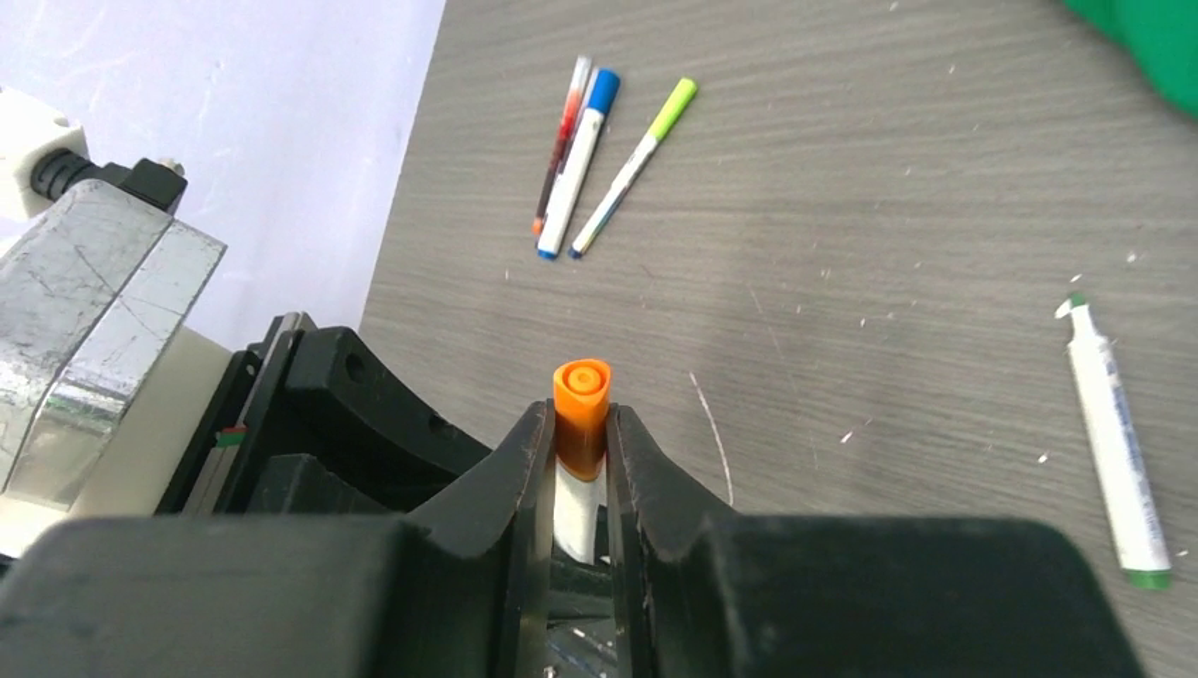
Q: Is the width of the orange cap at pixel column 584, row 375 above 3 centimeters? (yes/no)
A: No.
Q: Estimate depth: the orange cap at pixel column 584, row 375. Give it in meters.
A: About 0.131 meters.
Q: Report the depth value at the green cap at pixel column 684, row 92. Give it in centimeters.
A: About 39.3 centimeters.
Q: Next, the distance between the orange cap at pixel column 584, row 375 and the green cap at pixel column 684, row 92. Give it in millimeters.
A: About 318 millimeters.
